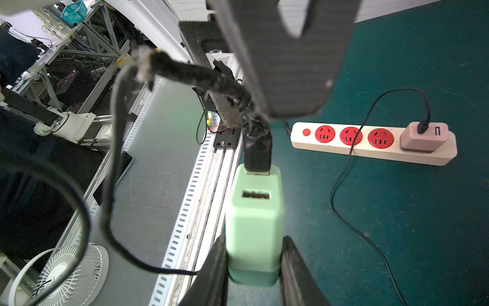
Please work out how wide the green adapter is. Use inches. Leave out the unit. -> 1.0
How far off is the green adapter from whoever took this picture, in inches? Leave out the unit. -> 2.8
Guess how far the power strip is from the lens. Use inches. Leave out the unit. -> 14.0
